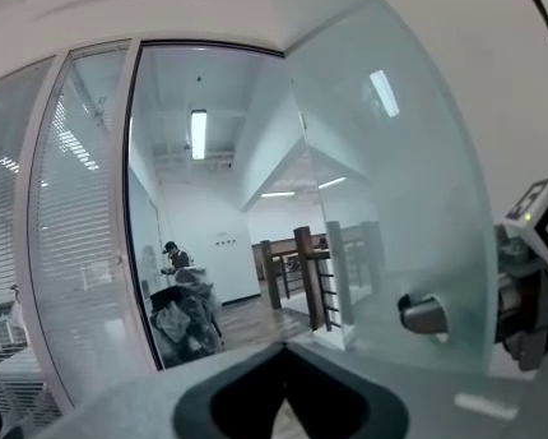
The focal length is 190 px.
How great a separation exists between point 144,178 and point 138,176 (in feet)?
1.33

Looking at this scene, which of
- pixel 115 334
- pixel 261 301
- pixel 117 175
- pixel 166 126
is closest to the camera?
pixel 115 334

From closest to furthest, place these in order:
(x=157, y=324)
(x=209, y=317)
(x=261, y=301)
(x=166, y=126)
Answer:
(x=157, y=324) → (x=209, y=317) → (x=166, y=126) → (x=261, y=301)

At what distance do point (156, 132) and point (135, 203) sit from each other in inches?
64.50

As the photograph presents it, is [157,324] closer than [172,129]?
Yes

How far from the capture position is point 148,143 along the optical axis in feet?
9.76

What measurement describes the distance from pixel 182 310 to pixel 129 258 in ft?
3.87

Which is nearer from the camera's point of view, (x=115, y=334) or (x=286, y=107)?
(x=115, y=334)

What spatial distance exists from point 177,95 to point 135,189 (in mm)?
1523

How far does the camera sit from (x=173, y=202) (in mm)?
4040

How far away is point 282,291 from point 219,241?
1788 millimetres

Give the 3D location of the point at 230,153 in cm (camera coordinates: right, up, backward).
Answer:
(-94.8, 144.8, -409.7)

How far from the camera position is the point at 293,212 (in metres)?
4.76

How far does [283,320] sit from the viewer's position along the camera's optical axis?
2.48m

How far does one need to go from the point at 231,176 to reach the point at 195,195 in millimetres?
966

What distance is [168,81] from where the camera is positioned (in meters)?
2.19

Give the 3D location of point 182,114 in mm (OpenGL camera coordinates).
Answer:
(-1435, 1721, -2776)

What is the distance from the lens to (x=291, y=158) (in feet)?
7.47

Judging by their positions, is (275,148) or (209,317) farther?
(275,148)

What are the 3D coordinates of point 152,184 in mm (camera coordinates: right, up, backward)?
(-2160, 678, -3108)

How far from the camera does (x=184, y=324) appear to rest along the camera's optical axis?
1.39m

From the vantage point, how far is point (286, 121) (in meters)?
2.06

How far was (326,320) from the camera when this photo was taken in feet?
5.57
